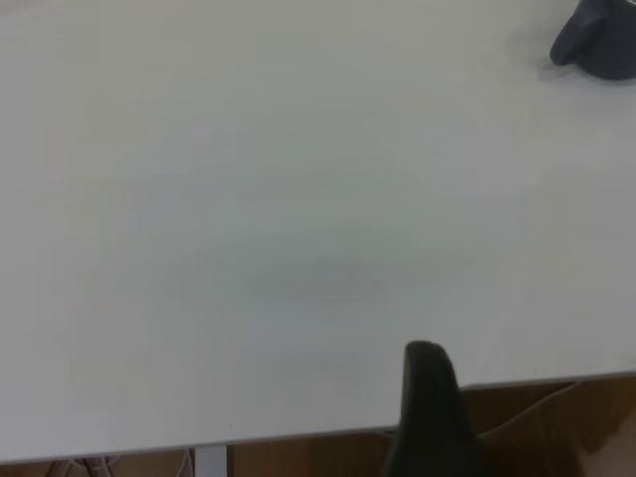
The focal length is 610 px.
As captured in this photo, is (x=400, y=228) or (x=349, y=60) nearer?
(x=400, y=228)

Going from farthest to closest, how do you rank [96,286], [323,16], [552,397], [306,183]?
[552,397], [323,16], [306,183], [96,286]

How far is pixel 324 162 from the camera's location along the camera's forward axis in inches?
21.87

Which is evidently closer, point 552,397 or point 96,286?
point 96,286

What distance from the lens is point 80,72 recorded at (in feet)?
1.973

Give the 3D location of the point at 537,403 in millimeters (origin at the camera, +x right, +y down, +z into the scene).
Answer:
(450, 336, 1301)

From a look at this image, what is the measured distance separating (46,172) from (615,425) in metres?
1.208

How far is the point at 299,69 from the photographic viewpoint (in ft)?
1.965

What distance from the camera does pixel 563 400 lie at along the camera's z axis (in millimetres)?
1300

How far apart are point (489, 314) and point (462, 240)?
6.7cm

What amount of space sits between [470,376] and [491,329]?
1.67 inches

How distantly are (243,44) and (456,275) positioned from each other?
0.314 m

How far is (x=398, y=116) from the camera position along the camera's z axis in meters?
0.574

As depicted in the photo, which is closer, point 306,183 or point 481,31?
point 306,183

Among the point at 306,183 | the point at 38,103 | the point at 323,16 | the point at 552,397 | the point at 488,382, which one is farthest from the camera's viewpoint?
the point at 552,397

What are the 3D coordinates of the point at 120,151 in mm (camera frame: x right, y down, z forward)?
(-188, -87, 563)

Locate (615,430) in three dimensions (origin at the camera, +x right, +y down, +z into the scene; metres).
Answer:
(0.604, 0.385, 1.278)

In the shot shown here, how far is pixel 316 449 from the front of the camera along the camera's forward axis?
1205 mm

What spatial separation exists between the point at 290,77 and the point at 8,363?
354 mm

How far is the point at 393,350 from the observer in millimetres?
120

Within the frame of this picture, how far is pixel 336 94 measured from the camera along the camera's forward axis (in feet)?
1.920

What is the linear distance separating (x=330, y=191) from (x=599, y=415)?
1.023 meters

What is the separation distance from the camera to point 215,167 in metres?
0.555
